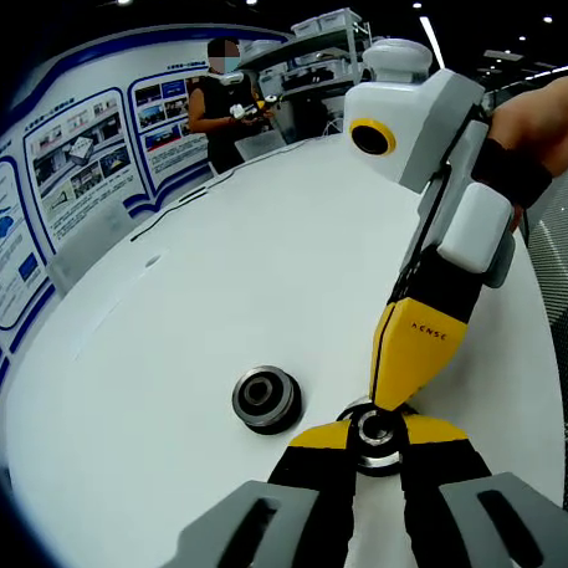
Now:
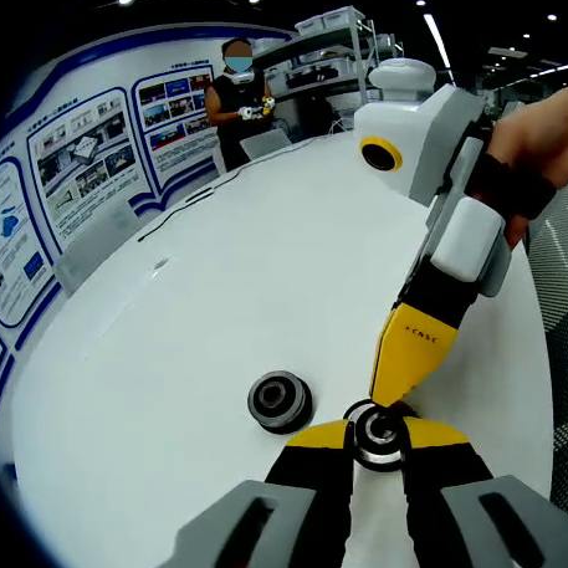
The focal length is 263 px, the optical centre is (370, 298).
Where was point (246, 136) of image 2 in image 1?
[241, 137]
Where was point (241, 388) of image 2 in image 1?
[229, 386]
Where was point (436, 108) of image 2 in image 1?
[437, 89]
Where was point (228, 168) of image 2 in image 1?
[219, 170]
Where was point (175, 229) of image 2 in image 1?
[168, 228]
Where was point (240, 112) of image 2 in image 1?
[231, 113]
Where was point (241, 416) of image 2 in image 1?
[227, 415]
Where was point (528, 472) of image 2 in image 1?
[534, 474]
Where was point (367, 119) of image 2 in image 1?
[359, 99]
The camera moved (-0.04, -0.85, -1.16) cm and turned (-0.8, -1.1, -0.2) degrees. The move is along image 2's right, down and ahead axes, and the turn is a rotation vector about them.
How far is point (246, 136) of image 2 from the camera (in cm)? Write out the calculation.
Same point in image 1: (241, 137)
Lens distortion: too large to triangulate
Depth by eye ≈ 118.8 cm
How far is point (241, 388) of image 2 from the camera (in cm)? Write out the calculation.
Same point in image 1: (229, 386)
Lens distortion: too large to triangulate
Depth by eye ≈ 18.3 cm
